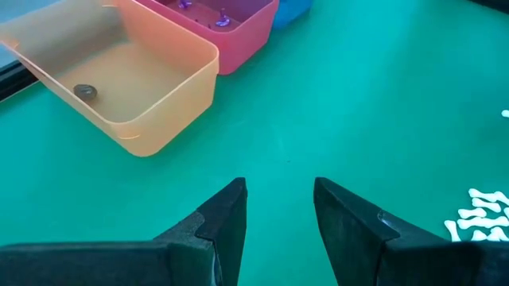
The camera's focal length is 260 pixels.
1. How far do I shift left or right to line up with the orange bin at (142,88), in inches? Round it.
left: 6in
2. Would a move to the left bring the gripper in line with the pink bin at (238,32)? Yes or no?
yes
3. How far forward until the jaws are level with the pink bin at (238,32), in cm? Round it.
23cm
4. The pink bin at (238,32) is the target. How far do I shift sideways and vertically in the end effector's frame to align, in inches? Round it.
left: 1in and up: 3in
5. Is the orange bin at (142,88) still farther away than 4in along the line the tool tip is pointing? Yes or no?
yes
